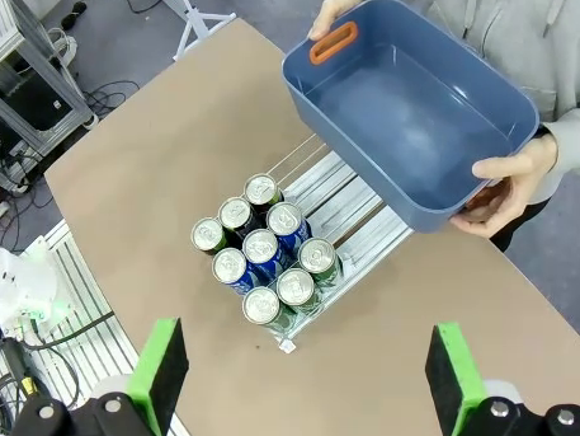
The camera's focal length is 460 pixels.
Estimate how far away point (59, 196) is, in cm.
92.2
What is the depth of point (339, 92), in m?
0.635
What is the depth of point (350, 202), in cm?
79.3
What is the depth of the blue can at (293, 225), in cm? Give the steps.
Real size ≈ 4.8 cm
Opposite edges: (277, 237), (304, 218)
Apparent size = √((304 - 277)² + (237 - 218)²) = 33 px
Distance = focal length · real size / apparent size = 460 · 4.8 / 33 = 66.9 cm
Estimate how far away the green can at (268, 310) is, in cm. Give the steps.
Real size ≈ 4.4 cm
Opposite edges: (257, 323), (279, 300)
Apparent size = √((279 - 257)² + (323 - 300)²) = 32 px
Distance = focal length · real size / apparent size = 460 · 4.4 / 32 = 63.3 cm
